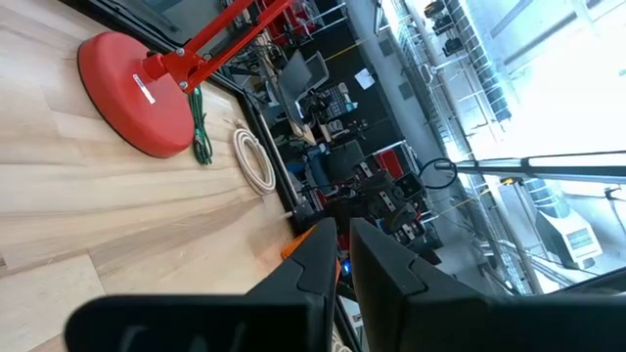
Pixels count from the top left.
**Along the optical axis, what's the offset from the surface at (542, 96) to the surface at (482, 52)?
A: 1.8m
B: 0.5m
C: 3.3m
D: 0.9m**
B

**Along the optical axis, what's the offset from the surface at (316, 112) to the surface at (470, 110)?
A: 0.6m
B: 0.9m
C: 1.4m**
C

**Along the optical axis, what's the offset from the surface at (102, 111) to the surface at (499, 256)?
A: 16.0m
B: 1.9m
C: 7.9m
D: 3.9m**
D

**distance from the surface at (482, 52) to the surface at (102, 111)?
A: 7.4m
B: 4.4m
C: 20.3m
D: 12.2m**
B

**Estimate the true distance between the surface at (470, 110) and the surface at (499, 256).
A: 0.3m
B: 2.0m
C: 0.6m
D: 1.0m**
B

